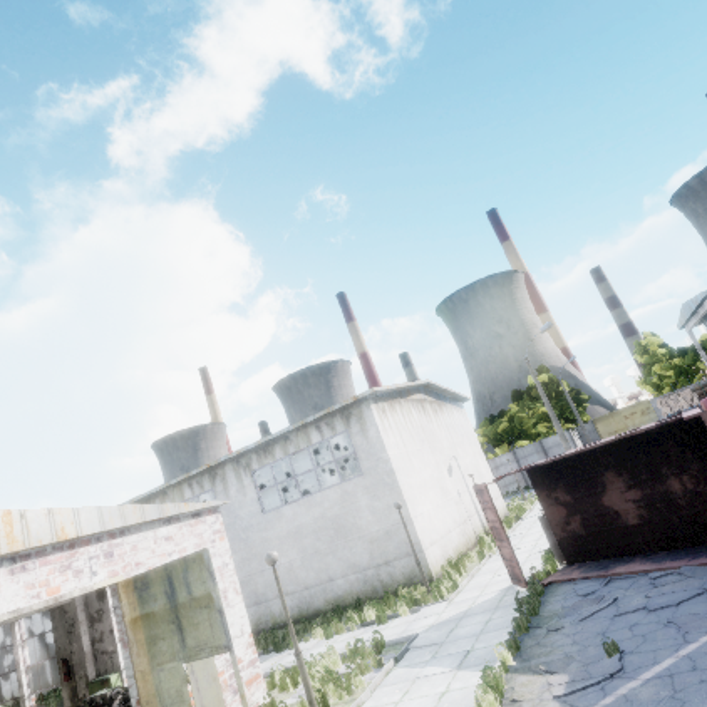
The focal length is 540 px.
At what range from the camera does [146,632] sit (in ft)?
34.9

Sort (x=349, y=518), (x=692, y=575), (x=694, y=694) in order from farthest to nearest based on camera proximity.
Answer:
(x=349, y=518) > (x=692, y=575) > (x=694, y=694)

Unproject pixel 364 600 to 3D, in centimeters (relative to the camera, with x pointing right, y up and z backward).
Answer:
(44, -1028, -2283)

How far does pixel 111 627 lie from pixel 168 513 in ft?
18.0

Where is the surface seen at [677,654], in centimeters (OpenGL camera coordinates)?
(505, -468, -864)

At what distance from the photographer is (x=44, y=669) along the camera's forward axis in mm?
30663

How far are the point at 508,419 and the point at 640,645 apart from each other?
48.8 m

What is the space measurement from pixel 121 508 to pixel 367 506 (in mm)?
13169

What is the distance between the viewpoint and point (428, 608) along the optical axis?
691 inches

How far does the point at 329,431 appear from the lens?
24.3 meters

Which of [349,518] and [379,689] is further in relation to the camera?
[349,518]

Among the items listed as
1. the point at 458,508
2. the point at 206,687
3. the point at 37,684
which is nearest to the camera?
the point at 206,687

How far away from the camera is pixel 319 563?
941 inches

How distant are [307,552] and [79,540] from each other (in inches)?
579

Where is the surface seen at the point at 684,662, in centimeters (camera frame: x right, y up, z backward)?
(495, -462, -831)

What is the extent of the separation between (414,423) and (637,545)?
13.9m

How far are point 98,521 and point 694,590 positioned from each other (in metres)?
12.0

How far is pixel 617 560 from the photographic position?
581 inches

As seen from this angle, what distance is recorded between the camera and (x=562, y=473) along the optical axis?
16040 millimetres

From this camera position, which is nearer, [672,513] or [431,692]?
[431,692]

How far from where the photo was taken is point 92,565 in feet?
35.6

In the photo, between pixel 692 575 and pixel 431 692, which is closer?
pixel 431 692

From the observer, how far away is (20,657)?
672 inches
